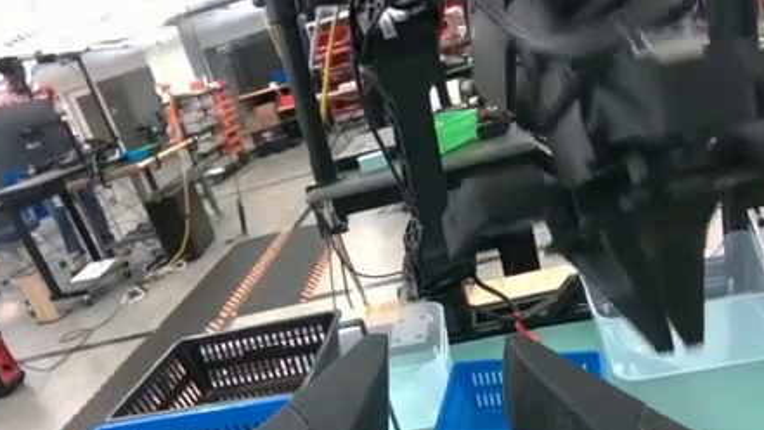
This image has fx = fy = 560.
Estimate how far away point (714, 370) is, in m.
0.560
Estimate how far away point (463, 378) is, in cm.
59.1
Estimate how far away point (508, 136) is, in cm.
112.6
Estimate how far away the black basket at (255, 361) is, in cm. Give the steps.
Physical span ≈ 15.8 cm
Edges: (139, 383), (338, 347)
Apparent span = sqrt((338 - 139)^2 + (383 - 347)^2) = 202 px
Depth = focal length * physical span / apparent span = 560 * 15.8 / 202 = 43.8 cm
